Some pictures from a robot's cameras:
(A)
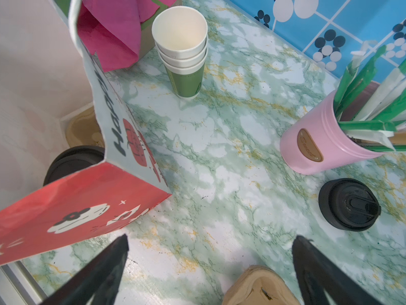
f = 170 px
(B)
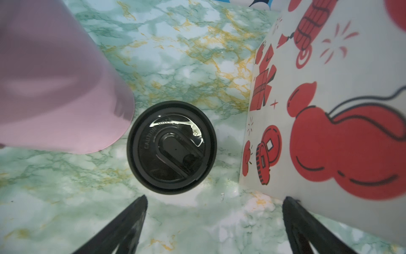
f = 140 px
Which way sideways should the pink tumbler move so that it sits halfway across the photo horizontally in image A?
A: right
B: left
B
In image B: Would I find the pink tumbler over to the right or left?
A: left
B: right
A
